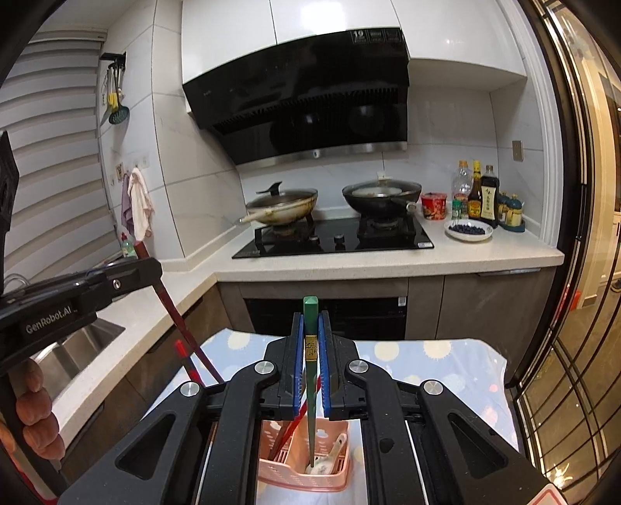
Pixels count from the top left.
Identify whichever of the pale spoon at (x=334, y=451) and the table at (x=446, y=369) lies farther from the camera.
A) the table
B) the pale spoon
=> A)
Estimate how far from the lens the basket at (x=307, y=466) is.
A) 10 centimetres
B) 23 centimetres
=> B)
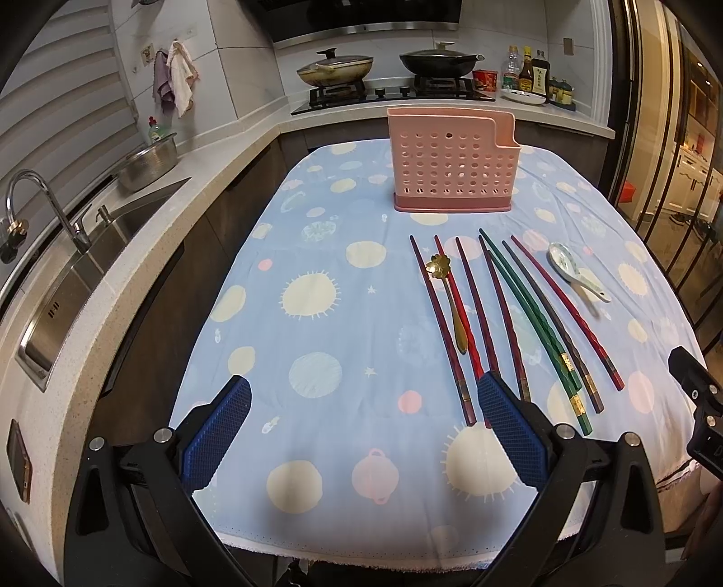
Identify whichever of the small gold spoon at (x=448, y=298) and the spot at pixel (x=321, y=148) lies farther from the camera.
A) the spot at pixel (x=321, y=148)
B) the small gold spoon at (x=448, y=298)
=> A)
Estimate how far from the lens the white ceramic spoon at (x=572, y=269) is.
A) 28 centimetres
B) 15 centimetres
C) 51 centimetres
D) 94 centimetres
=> A)
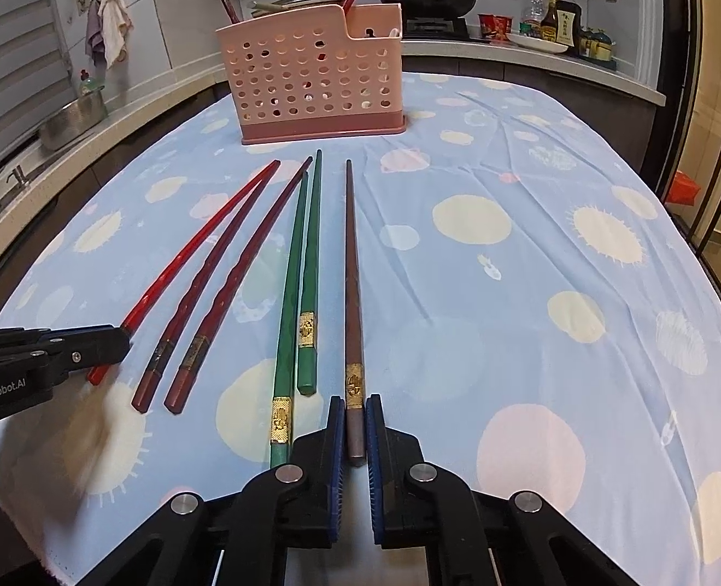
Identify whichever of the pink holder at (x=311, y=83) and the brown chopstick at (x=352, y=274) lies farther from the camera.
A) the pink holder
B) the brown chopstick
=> A)
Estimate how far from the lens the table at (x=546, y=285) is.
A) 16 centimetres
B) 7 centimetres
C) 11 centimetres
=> A)
